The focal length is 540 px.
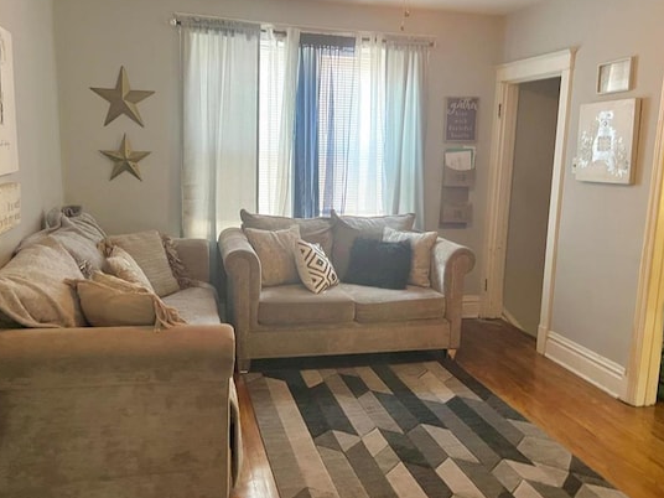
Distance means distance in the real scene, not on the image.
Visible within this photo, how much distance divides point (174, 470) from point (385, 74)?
10.9 ft

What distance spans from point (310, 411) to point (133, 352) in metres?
1.38

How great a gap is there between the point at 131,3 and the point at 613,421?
403 cm

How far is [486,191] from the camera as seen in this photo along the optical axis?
468cm

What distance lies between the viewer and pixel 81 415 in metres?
1.83

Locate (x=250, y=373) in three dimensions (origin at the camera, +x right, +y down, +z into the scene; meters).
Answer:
(-0.52, 0.79, 3.46)

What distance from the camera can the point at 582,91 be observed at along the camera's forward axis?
3607 mm

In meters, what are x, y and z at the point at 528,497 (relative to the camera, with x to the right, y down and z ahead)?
(0.82, 1.04, 2.30)

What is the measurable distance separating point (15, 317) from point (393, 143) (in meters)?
3.16

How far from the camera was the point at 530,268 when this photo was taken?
494cm

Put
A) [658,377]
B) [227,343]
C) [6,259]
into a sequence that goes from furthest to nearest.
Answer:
[658,377] → [6,259] → [227,343]

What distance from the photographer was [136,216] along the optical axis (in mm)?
3960

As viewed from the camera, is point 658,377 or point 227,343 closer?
point 227,343

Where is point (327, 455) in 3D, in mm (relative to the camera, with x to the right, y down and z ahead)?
(-22, 966, 2554)

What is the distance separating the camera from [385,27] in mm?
4238

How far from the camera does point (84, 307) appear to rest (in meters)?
2.04

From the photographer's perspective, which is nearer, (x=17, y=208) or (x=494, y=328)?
(x=17, y=208)

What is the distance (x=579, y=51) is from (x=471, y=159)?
121 centimetres

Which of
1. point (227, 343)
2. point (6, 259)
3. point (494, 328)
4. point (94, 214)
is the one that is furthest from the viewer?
point (494, 328)

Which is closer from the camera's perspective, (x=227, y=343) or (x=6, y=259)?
(x=227, y=343)

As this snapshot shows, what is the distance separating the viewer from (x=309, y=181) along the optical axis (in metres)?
4.21

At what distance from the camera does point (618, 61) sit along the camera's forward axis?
329cm

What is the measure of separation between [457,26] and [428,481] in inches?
138
